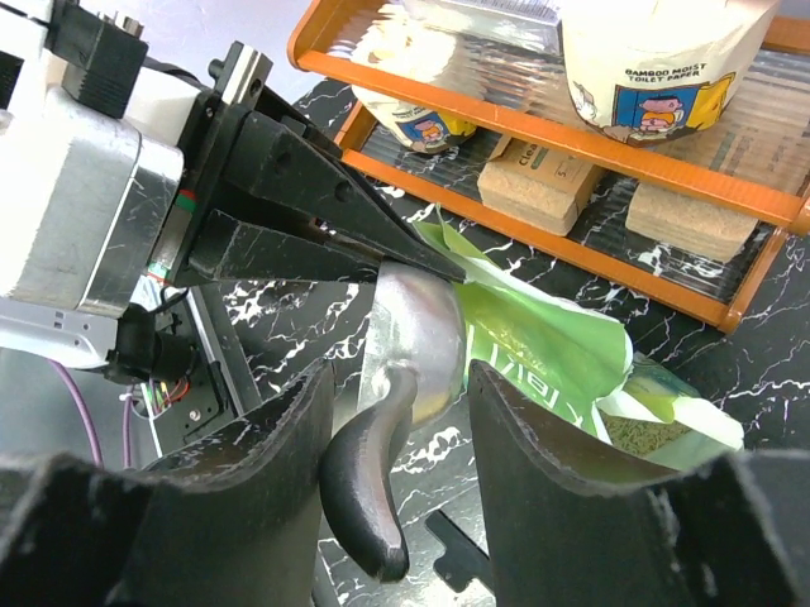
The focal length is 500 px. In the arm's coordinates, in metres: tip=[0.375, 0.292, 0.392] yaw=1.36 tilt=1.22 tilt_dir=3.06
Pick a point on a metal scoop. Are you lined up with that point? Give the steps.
Metal scoop: at (411, 373)
Where the gripper would land, going straight down: (422, 382)
Offset right in the picture ≈ -0.009 m
Offset up in the picture ≈ 0.006 m
Picture right, in the arm's axes = (cos(yaw), sin(yaw)) = (cos(1.36), sin(1.36)) = (0.209, 0.978)
Picture up, in the arm's axes = (-sin(yaw), cos(yaw)) = (-0.978, 0.209)
Move = offset right × picture right + offset up × picture up = -0.009 × (0.209, 0.978) + 0.006 × (-0.978, 0.209) = (-0.008, -0.008) m
Goal = tip + move = (0.375, 0.292) + (-0.008, -0.008) = (0.367, 0.284) m
Length of the move = √((-0.008)² + (-0.008)²) = 0.011 m
Lined up (within 0.02 m)? 0.011 < 0.02, so yes
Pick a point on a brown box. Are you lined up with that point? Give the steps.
Brown box: at (529, 182)
Where the gripper would land, going straight down: (422, 382)
Offset right in the picture ≈ 0.019 m
Offset up in the picture ≈ 0.242 m
Picture right, in the arm's axes = (cos(yaw), sin(yaw)) = (cos(1.36), sin(1.36)) = (0.209, 0.978)
Picture up, in the arm's axes = (-sin(yaw), cos(yaw)) = (-0.978, 0.209)
Move = offset right × picture right + offset up × picture up = 0.019 × (0.209, 0.978) + 0.242 × (-0.978, 0.209) = (-0.233, 0.069) m
Goal = tip + move = (0.375, 0.292) + (-0.233, 0.069) = (0.142, 0.361) m
Length of the move = √((-0.233)² + 0.069²) = 0.243 m
Lined up (within 0.02 m)? 0.243 ≥ 0.02, so no
